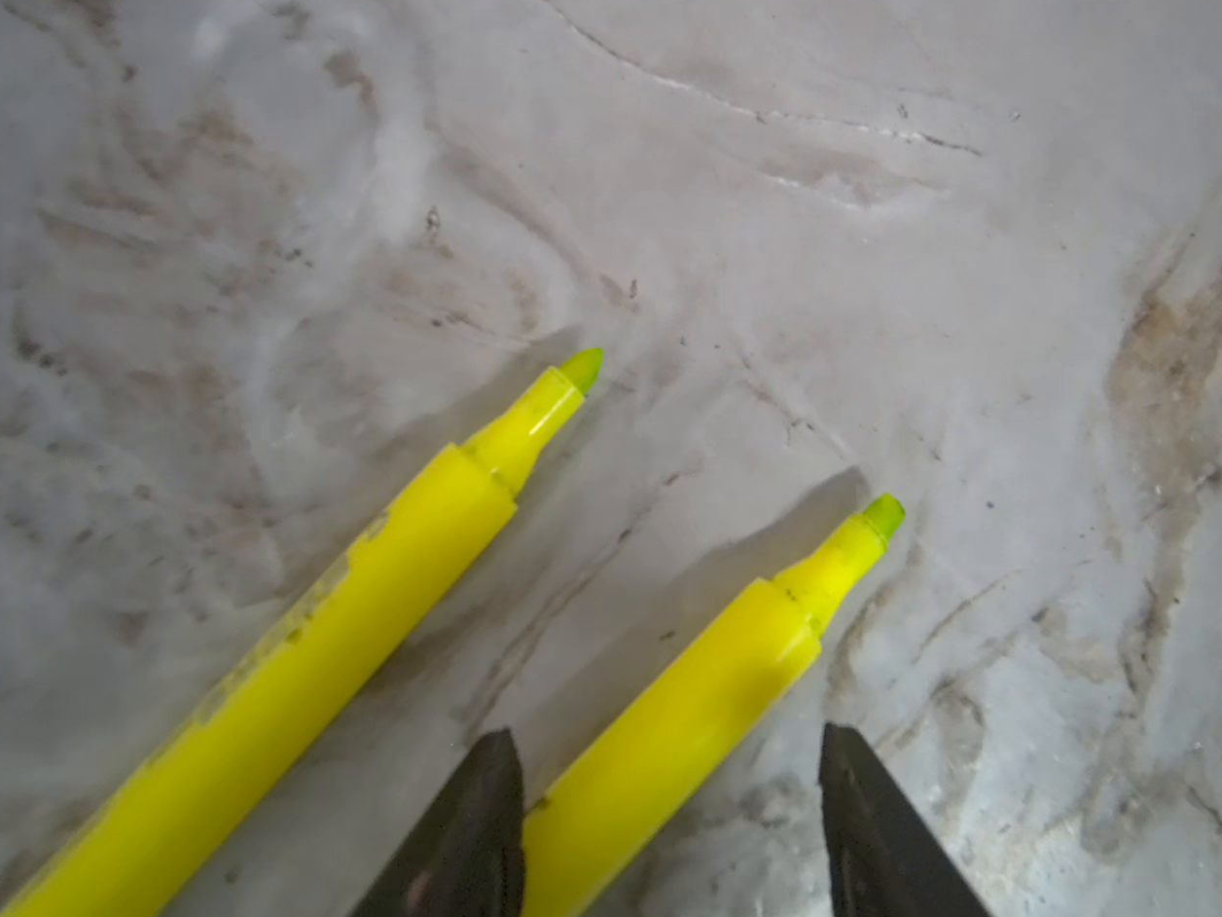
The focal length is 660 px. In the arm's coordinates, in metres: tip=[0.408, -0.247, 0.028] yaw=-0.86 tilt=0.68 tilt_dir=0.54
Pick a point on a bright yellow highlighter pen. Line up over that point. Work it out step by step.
Bright yellow highlighter pen: at (88, 902)
Where the gripper would land: (670, 778)
Gap right in the image: about -0.077 m
Gap up in the image: about -0.013 m
Image right, in the arm's axes = (cos(yaw), sin(yaw)) = (cos(-0.86), sin(-0.86)) = (0.652, -0.758)
Image up, in the arm's axes = (-sin(yaw), cos(yaw)) = (0.758, 0.652)
Move = gap right * image right + gap up * image up = -0.077 * (0.652, -0.758) + (-0.013) * (0.758, 0.652) = (-0.060, 0.050) m
Goal = tip + move = (0.408, -0.247) + (-0.060, 0.050) = (0.348, -0.197) m
Length of the move = sqrt((-0.060)^2 + 0.050^2) = 0.078 m
Lined up before the move (within 0.02 m)? 0.078 >= 0.02, so no
